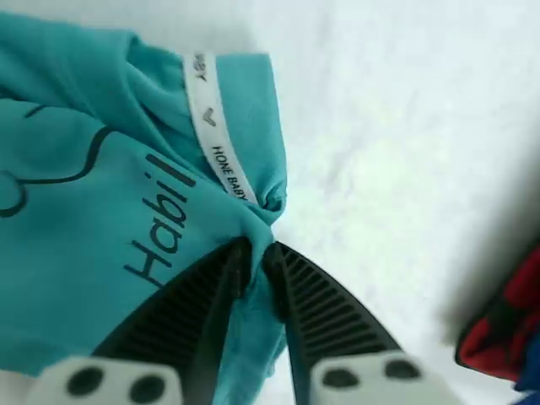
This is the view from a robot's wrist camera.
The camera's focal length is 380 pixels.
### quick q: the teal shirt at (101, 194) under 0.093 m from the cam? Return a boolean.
False

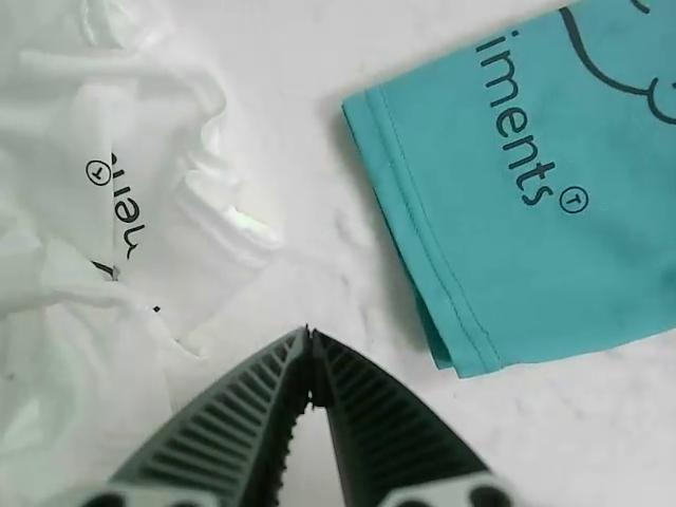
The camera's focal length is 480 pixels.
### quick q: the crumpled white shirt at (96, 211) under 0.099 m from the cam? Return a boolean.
False

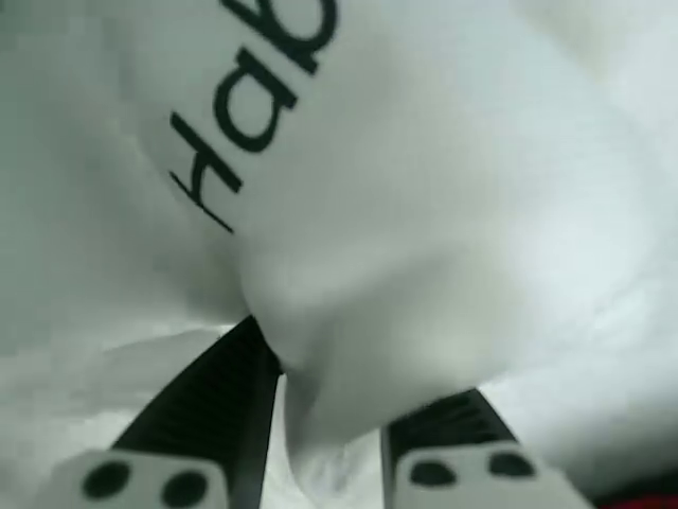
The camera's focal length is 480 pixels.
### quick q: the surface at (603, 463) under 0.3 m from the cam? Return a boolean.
True

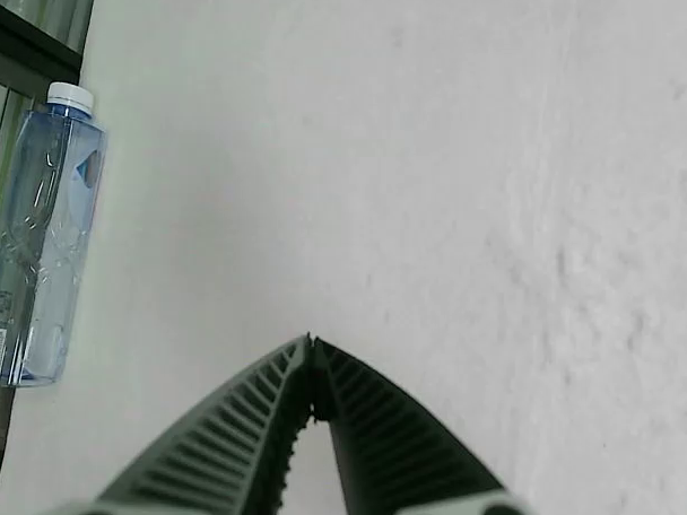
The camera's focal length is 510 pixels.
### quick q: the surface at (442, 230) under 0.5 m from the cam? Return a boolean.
True

